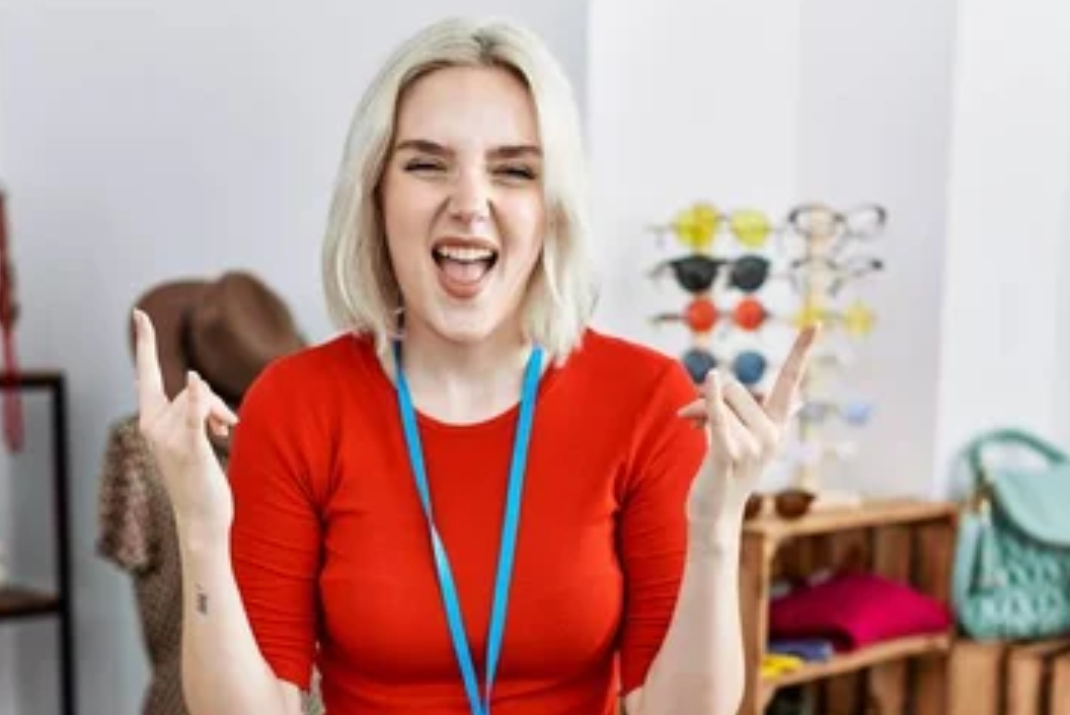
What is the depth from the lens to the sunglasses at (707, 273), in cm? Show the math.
Edge pixels: (652, 273), (770, 273)
Actual size across the view: about 15.5 cm
Size in the image = 770 - 652 = 118 px
Focal length: about 1740 px
Depth = focal length * actual size / size in the image = 1740 * 15.5 / 118 = 228.6 cm
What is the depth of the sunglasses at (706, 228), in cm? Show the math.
Edge pixels: (665, 227), (772, 227)
Actual size across the view: about 14.3 cm
Size in the image = 772 - 665 = 107 px
Depth = focal length * actual size / size in the image = 1740 * 14.3 / 107 = 232.5 cm
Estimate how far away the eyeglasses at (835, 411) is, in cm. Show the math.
Edge pixels: (799, 411), (871, 415)
Actual size across the view: about 10.2 cm
Size in the image = sqrt((871 - 799)^2 + (415 - 411)^2) = 72 px
Depth = focal length * actual size / size in the image = 1740 * 10.2 / 72 = 246.5 cm
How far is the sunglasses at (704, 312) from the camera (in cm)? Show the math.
Edge pixels: (655, 316), (771, 316)
Actual size across the view: about 15.4 cm
Size in the image = 771 - 655 = 116 px
Depth = focal length * actual size / size in the image = 1740 * 15.4 / 116 = 231.0 cm
